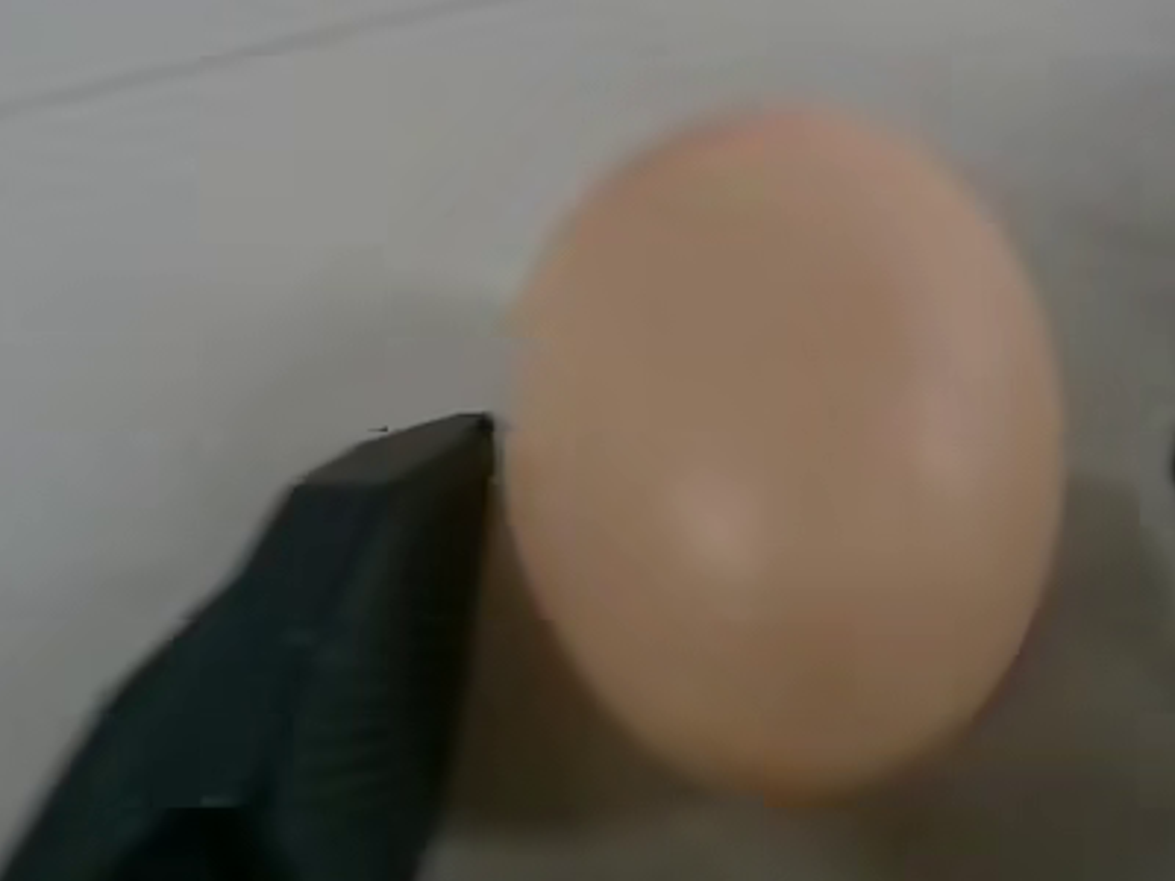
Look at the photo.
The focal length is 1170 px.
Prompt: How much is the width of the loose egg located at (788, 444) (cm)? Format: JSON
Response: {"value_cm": 3.9}

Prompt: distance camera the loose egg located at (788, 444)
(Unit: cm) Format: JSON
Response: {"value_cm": 7.1}

